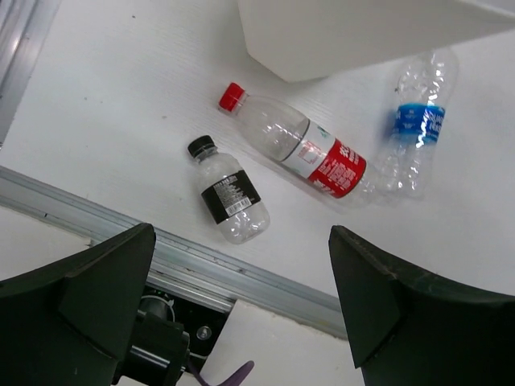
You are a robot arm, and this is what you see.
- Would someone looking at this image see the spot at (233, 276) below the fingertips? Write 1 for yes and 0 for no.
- 1.
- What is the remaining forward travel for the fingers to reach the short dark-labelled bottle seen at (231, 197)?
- 14.3 centimetres or so.
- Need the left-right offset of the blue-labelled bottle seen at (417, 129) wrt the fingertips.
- Just about 21.4 centimetres to the right.
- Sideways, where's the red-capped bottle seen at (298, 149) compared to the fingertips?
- Roughly 5.9 centimetres to the right.
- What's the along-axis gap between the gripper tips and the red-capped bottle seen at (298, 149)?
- I'd say 19.2 centimetres.
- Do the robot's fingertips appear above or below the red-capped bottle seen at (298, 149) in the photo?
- In the photo, the robot's fingertips are below the red-capped bottle seen at (298, 149).
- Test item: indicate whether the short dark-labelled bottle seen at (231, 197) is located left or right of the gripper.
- left
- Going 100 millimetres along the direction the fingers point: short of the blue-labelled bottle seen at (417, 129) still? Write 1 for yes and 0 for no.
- 1
